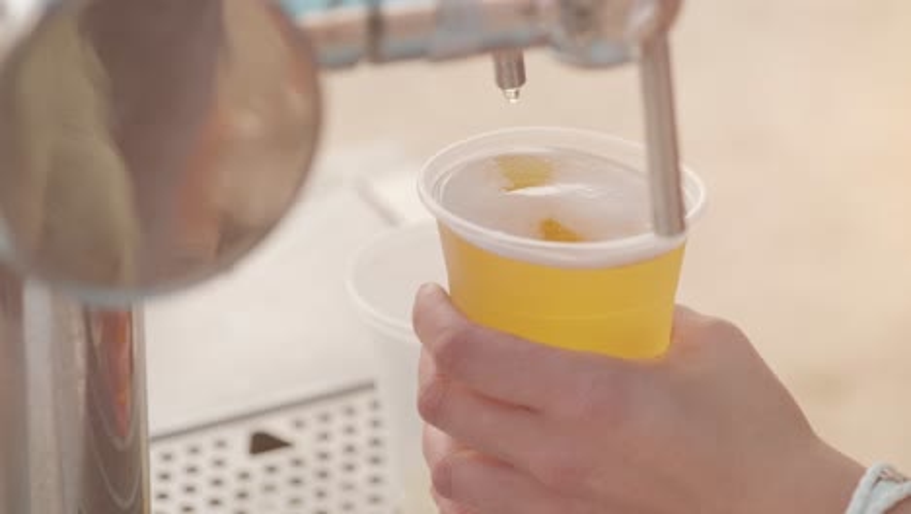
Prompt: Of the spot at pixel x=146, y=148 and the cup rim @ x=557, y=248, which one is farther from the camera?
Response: The more distant is the cup rim @ x=557, y=248.

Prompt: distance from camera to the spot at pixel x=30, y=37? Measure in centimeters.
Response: Maybe 61.8 centimeters.

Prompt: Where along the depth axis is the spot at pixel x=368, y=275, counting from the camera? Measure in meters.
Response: That's 1.046 meters.

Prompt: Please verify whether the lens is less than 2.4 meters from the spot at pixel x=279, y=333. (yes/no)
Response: yes

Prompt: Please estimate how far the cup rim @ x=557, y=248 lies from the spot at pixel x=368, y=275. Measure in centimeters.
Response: I'd say 26.6 centimeters.

